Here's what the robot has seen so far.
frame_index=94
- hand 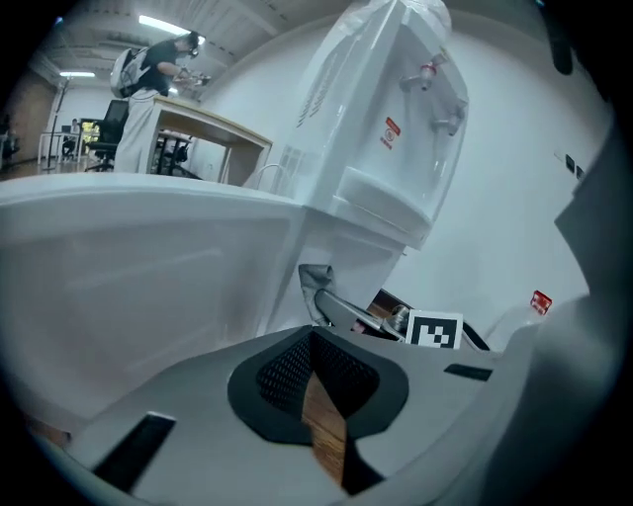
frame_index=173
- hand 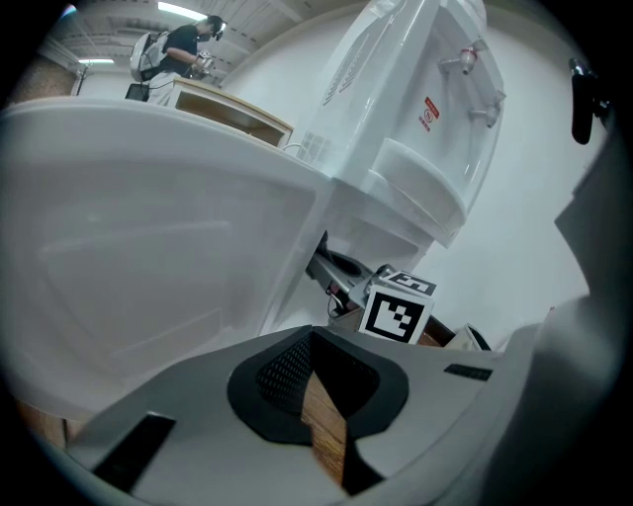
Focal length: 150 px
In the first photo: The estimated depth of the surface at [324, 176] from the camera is 0.157 metres.
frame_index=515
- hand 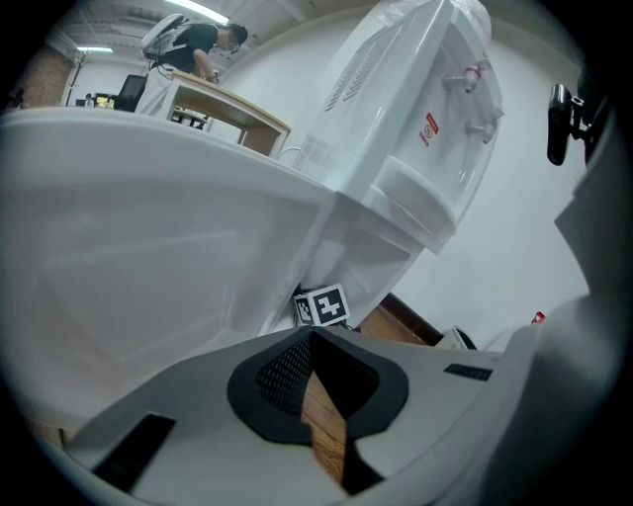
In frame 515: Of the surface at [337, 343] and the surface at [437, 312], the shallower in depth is the surface at [337, 343].
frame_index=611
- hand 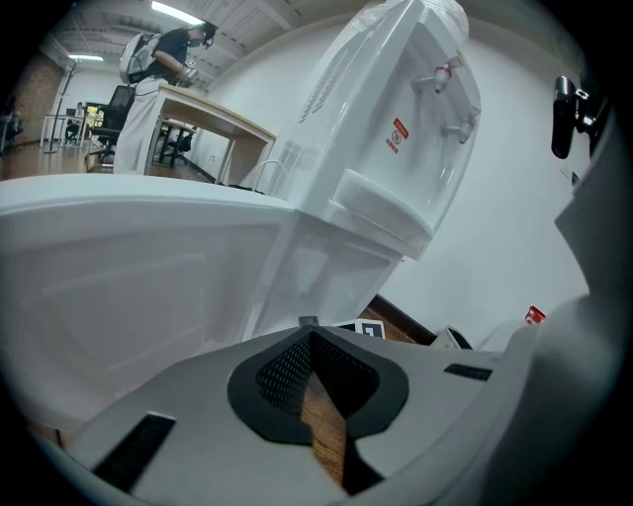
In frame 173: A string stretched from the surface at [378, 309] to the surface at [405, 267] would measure 0.249 metres.
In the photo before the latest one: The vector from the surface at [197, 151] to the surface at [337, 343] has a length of 0.114 metres.
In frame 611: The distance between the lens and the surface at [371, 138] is 0.141 metres.
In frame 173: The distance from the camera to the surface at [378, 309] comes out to 0.139 metres.
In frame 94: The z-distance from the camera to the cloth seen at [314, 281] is 0.242 metres.
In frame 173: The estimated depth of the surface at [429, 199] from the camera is 0.155 metres.
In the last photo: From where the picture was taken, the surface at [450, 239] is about 0.580 metres away.
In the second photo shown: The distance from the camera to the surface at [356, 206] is 0.192 metres.
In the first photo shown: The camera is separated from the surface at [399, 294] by 0.752 metres.
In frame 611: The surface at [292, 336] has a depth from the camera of 0.087 metres.
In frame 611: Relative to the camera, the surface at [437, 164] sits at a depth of 0.190 metres.
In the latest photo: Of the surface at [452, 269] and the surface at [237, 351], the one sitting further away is the surface at [452, 269].
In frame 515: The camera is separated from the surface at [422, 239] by 0.222 metres.
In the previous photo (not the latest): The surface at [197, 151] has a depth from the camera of 0.041 metres.
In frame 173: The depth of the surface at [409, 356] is 0.057 metres.
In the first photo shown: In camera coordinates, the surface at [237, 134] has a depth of 0.889 metres.
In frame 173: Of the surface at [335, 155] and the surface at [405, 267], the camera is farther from the surface at [405, 267].
